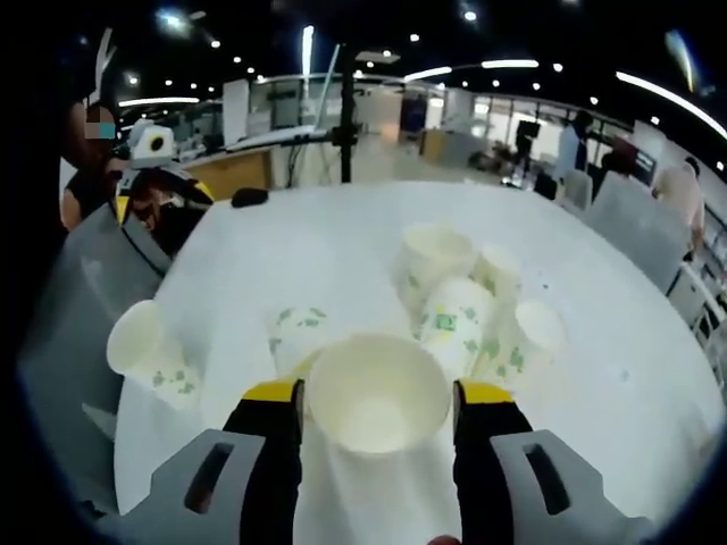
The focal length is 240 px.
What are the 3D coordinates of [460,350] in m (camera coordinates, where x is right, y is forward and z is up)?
(0.062, 0.163, -0.054)

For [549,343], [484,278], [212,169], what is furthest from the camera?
[212,169]

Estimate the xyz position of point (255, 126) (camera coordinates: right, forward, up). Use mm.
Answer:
(-2912, 4483, 3629)

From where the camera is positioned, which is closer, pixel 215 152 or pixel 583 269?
pixel 583 269

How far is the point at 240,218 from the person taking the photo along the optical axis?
1.453 ft

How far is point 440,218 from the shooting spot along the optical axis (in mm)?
478

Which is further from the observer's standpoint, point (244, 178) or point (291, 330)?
point (244, 178)

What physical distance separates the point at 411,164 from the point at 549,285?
15.159 feet

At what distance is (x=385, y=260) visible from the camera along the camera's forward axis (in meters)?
0.342

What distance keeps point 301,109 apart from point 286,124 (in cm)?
49.8

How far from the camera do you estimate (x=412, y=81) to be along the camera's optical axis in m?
4.163

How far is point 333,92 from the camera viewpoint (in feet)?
13.882

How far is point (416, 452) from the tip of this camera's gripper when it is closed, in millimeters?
81

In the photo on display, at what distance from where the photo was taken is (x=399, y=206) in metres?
0.516

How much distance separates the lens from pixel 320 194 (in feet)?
1.831

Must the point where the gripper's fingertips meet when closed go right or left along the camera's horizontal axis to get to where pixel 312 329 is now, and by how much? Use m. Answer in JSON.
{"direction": "left", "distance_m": 0.054}

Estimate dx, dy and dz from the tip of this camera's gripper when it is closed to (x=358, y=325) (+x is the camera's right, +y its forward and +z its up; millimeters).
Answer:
(-29, 117, 5)

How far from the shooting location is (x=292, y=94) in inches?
166.77

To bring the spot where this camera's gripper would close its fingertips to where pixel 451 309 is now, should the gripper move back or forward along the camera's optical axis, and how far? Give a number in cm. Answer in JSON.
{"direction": "forward", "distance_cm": 5.7}

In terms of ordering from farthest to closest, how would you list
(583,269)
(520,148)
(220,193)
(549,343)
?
(520,148), (220,193), (583,269), (549,343)

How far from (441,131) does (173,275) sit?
5097 millimetres

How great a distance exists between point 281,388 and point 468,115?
234.58 inches

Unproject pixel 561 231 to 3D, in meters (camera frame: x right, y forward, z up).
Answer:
(0.534, 0.533, 0.130)

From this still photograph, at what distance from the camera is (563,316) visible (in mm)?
265

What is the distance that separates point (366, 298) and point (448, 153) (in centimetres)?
495.3

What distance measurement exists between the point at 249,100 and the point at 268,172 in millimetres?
4673
